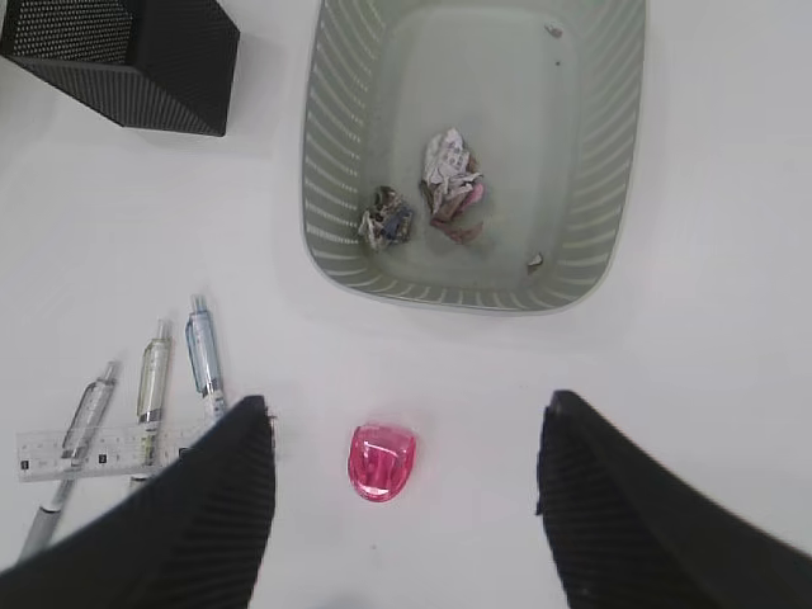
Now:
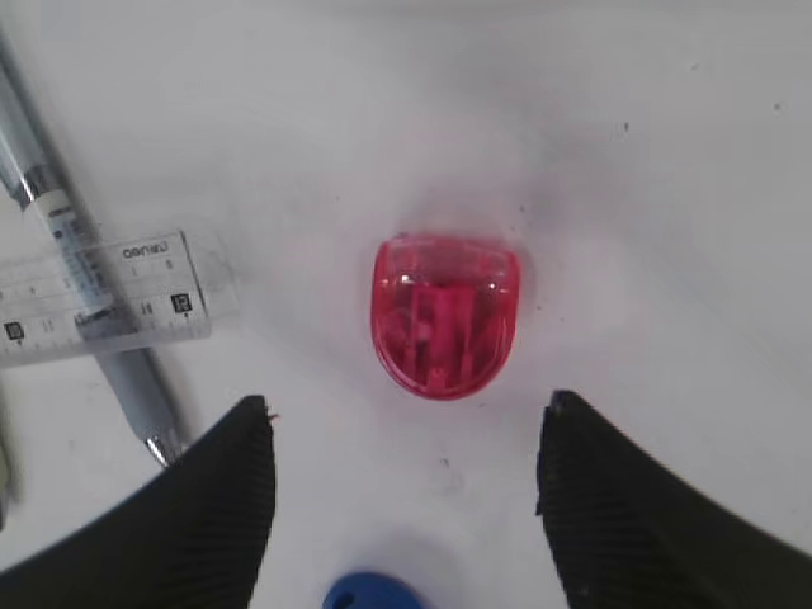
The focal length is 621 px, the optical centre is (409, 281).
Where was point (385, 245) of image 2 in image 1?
[358, 427]
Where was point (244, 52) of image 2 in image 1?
[313, 342]
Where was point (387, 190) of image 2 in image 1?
[363, 404]
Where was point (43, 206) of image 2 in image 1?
[213, 396]
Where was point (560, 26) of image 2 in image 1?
[437, 347]
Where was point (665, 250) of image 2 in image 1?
[479, 443]
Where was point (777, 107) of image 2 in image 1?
[519, 387]
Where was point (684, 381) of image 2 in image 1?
[489, 509]
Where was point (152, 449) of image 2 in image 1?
hidden
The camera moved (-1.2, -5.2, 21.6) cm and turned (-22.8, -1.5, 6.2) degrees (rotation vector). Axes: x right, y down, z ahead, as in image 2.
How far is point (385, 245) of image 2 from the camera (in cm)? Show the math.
In image 1: (358, 427)
Lens distortion: small
With the camera's turn undone = (358, 427) rotated by (22.8, 1.5, -6.2) degrees = (378, 180)
Disparity in y = 180 − 245 = -65 px
Pixels from centre = 180 − 281 = -101 px
Depth = (focal length × move down − pixels from centre × move ahead) / disparity = (621 × (-5.2) − (-101) × 21.6) / (-65) = (-3229.2 − (-2181.6)) / (-65) = -1047.6 / (-65) = 16.1 cm
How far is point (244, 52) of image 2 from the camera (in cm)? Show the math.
In image 1: (313, 342)
Lens distortion: small
With the camera's turn undone = (313, 342) rotated by (22.8, 1.5, -6.2) degrees = (320, 99)
Disparity in x = 320 − 244 = 76 px
Pixels from centre = 320 − 409 = -89 px
Depth = (focal length × move right − pixels from centre × move ahead) / disparity = (621 × (-1.2) − (-89) × 21.6) / 76 = (-745.2 − (-1922.4)) / 76 = 1177.2 / 76 = 15.5 cm
